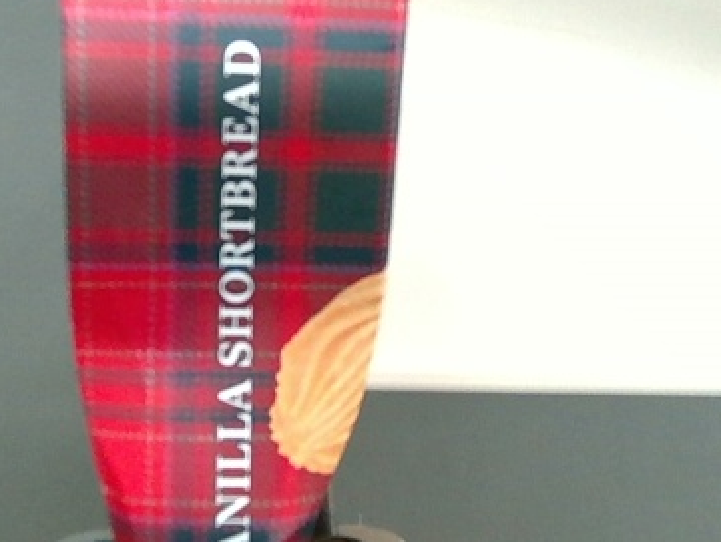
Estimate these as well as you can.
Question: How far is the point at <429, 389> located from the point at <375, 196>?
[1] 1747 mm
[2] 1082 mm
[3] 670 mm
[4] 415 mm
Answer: [4]

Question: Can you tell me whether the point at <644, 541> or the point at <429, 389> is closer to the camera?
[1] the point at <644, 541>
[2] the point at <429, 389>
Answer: [2]

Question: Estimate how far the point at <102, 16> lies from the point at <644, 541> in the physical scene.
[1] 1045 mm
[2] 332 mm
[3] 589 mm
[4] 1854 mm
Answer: [3]

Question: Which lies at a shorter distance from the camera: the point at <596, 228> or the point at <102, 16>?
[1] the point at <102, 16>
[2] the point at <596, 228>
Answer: [1]

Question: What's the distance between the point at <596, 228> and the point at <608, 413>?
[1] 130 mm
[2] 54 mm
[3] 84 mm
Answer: [1]

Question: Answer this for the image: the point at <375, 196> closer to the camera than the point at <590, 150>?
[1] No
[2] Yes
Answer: [2]

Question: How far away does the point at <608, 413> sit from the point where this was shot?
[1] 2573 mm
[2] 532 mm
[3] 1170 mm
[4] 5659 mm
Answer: [2]

